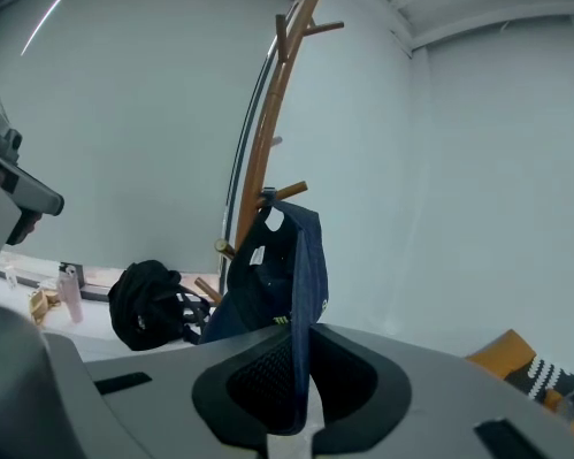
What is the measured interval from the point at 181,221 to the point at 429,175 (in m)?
1.471

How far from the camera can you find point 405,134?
0.957 metres

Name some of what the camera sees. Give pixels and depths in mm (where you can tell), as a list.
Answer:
- rack (273, 111): 273 mm
- brim (296, 320)

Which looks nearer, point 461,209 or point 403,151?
point 461,209

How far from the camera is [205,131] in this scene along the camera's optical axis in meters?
0.759

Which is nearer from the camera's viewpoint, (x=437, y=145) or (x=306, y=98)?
(x=306, y=98)

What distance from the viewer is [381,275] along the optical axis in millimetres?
1031

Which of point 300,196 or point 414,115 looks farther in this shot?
point 414,115

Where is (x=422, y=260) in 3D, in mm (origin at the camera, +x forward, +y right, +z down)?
(886, 852, 197)

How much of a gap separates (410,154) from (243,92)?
3.737 ft

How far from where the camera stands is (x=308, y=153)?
71.8 centimetres

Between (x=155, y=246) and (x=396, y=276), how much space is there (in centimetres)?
144.8

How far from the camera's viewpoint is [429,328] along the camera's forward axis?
0.779 m

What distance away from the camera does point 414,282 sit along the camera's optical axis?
0.910 meters

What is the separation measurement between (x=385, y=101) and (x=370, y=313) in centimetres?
143.3

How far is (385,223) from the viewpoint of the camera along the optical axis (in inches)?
38.70

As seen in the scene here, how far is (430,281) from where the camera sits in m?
0.827

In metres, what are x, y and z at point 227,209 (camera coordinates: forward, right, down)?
(0.867, -0.302, -0.098)
